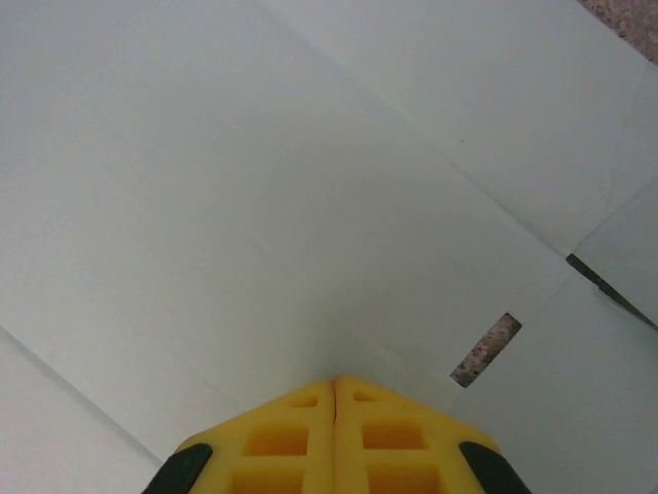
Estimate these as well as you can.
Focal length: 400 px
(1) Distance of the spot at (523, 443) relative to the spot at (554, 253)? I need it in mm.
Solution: 47
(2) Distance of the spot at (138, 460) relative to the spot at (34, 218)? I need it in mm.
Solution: 66
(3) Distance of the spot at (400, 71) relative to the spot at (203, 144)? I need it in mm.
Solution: 50
